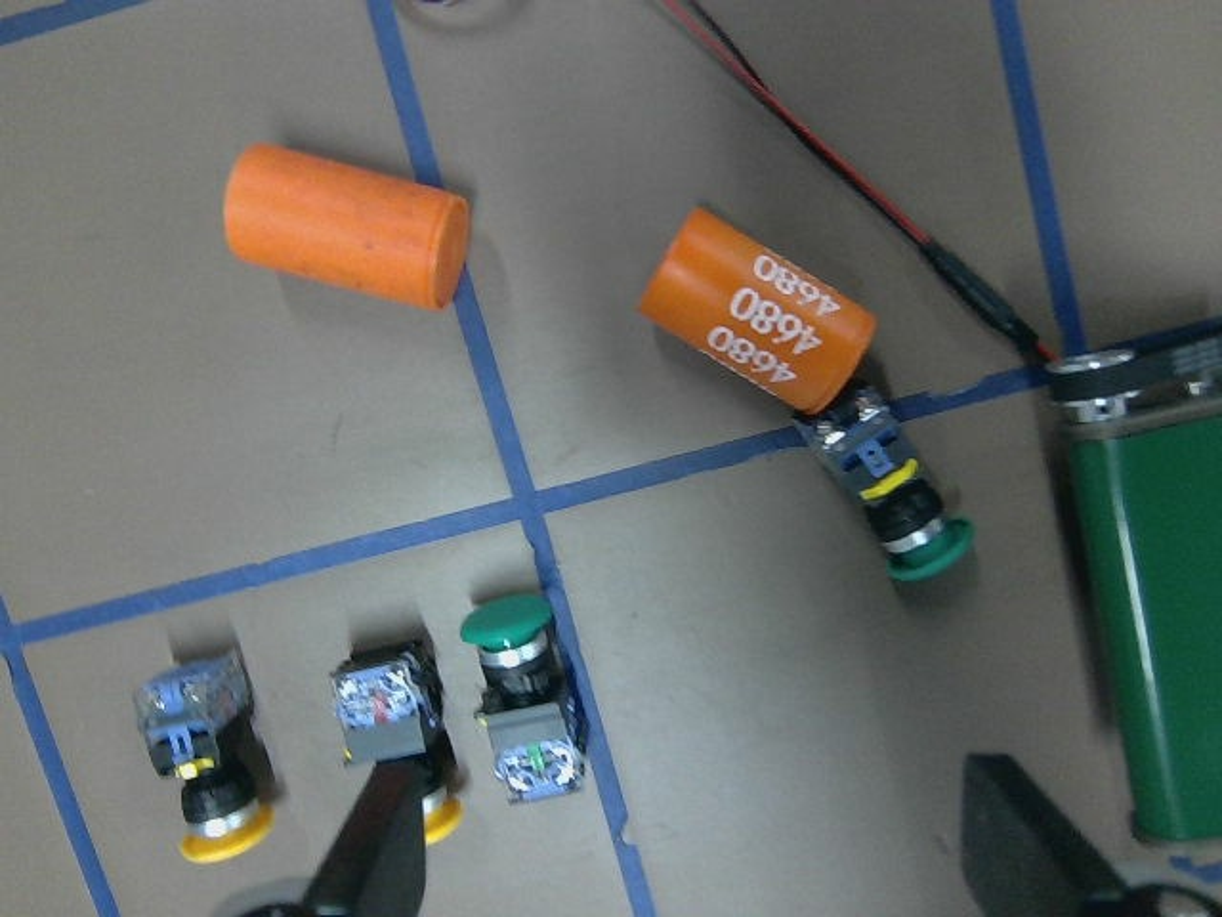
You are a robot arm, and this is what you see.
**Question:** Guess the length of the green button at 506,621. I need it in centimeters. Round it.
**Answer:** 4 centimeters

